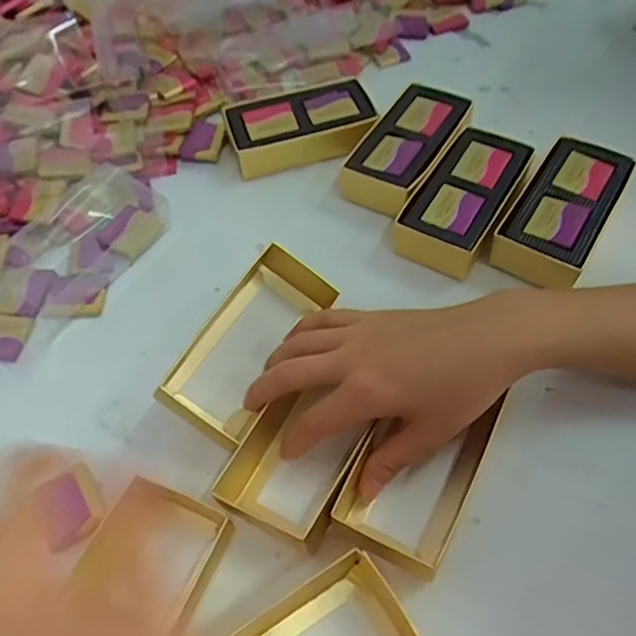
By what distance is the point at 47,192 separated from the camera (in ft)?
1.43

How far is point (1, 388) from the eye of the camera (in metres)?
0.36

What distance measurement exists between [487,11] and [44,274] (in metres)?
0.48

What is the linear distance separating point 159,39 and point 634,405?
1.613 feet

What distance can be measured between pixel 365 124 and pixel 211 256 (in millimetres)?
169

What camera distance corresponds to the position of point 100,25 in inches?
20.80

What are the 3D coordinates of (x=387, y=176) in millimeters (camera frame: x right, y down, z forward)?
(49, -100, 403)

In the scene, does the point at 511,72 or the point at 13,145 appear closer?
the point at 13,145

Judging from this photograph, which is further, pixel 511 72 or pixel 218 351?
pixel 511 72

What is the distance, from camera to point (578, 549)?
0.30 metres

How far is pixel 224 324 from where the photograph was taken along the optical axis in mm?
358

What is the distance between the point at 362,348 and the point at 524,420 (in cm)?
11.4

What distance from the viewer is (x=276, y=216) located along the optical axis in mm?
432

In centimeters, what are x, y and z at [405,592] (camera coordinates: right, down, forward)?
(4.3, 13.5, 28.3)

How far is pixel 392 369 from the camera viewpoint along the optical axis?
0.28 metres

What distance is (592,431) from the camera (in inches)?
13.09

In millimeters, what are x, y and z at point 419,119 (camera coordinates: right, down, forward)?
(79, -154, 445)

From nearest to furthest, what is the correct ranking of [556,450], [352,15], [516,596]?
[516,596], [556,450], [352,15]

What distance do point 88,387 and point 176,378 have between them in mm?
70

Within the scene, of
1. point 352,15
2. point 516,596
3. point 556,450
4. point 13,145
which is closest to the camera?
point 516,596

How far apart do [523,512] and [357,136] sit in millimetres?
298

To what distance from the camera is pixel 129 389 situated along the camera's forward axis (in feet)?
1.18

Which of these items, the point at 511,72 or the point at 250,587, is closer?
the point at 250,587
